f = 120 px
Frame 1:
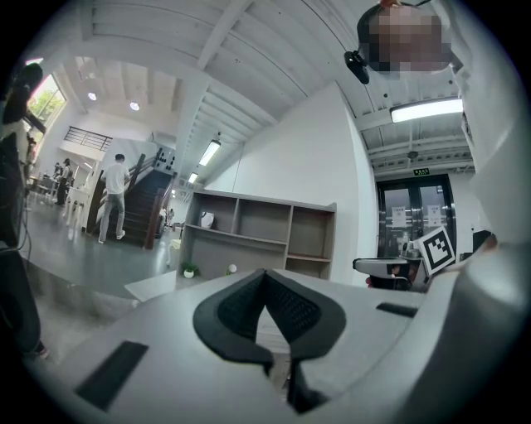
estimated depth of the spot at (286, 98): 4.5 ft
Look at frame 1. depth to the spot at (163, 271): 5.2 ft
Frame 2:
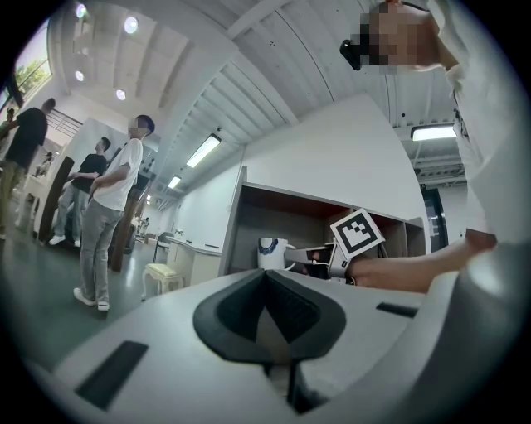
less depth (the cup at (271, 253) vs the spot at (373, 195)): the cup at (271, 253)
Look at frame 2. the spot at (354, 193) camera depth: 2.7 ft
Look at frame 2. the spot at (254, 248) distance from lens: 1.2 ft
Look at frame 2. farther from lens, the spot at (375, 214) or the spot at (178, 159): the spot at (178, 159)
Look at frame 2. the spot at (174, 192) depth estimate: 12.6 ft
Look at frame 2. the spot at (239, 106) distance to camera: 4.9 ft
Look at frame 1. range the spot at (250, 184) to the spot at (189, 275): 4.7 ft
